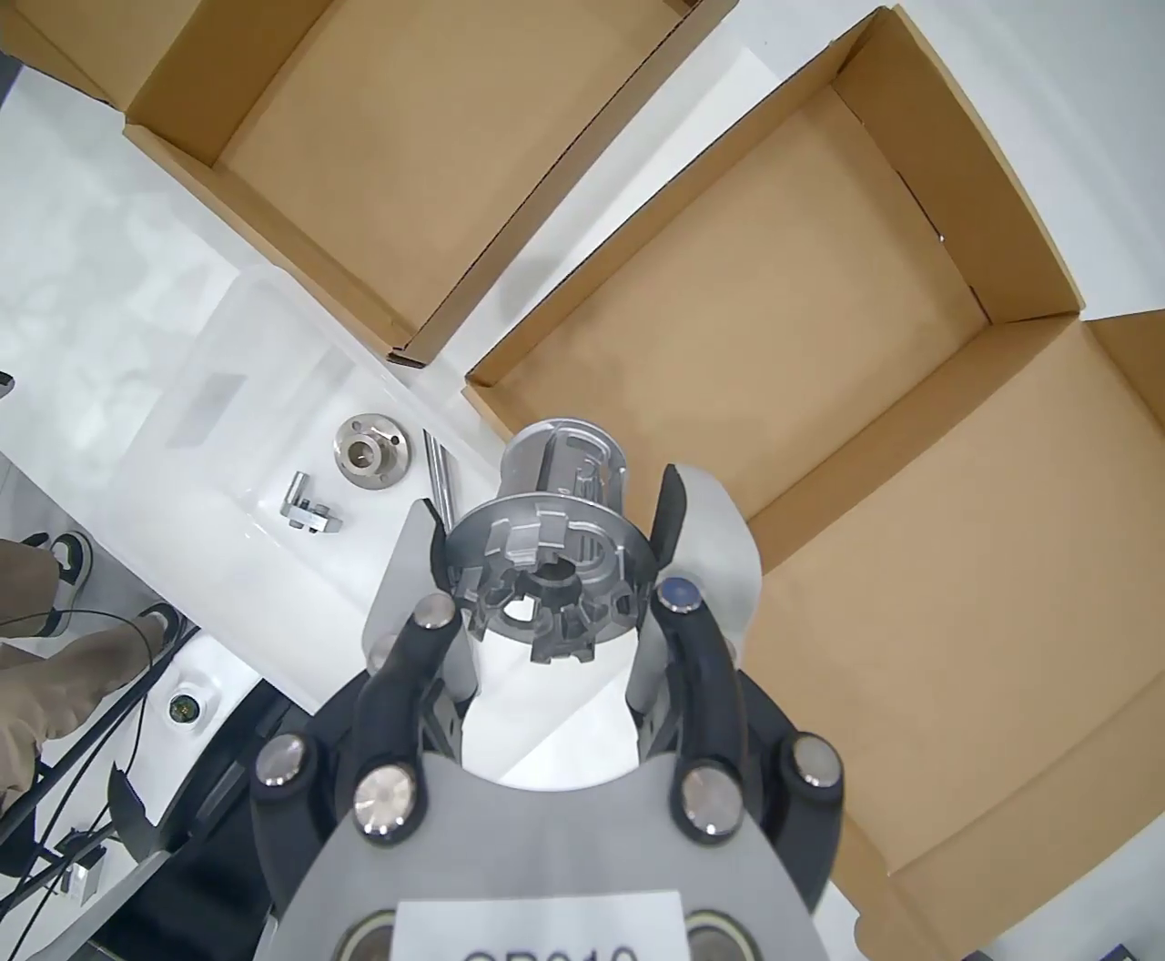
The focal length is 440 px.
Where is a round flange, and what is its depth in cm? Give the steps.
Pixel: (369, 453)
Endpoints: (372, 413), (372, 490)
Apparent span = 490 - 413 = 77 px
True span: about 5.7 cm
Depth = focal length * true span / apparent span = 440 * 5.7 / 77 = 32.6 cm
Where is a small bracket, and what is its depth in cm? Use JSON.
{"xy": [304, 510], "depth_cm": 32.3}
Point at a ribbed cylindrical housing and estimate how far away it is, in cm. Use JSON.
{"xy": [561, 545], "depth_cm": 10.3}
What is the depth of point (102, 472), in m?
0.34
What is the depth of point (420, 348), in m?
0.27
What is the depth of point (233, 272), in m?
0.30
